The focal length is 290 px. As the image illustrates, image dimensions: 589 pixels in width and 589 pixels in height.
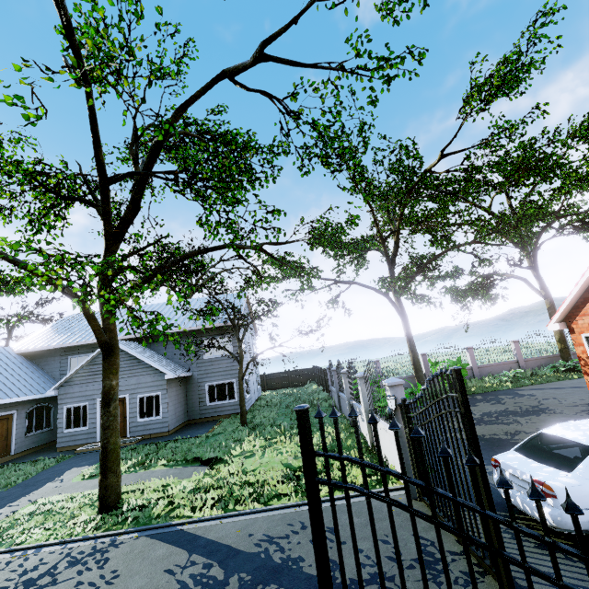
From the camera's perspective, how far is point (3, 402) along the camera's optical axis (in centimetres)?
1506

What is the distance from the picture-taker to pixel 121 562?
228 inches

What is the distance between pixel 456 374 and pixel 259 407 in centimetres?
1812

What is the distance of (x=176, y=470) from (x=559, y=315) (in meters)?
14.8

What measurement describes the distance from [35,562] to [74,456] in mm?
10131

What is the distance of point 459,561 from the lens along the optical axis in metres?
4.60

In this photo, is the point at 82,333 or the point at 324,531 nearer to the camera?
the point at 324,531

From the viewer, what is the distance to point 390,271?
68.4 ft

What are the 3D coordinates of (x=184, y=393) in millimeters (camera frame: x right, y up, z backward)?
(-7142, -6425, -19125)

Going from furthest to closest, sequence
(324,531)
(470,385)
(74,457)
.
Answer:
(470,385) → (74,457) → (324,531)

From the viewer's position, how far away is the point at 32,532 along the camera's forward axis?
7539 mm

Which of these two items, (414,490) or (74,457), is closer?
(414,490)

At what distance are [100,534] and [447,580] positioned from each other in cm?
828

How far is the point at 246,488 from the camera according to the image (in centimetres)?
830

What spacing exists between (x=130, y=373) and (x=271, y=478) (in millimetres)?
11987

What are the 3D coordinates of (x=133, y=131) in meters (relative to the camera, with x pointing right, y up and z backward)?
(-5.42, 5.52, -9.95)

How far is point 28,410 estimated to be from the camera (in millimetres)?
16922

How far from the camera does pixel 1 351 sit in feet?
60.6

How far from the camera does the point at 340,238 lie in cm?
1183

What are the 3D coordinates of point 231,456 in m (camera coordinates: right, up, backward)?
(-2.31, -5.91, -10.78)

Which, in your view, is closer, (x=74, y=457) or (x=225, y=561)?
(x=225, y=561)

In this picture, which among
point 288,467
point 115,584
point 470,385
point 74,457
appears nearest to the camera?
point 115,584

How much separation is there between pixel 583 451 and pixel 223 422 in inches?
612
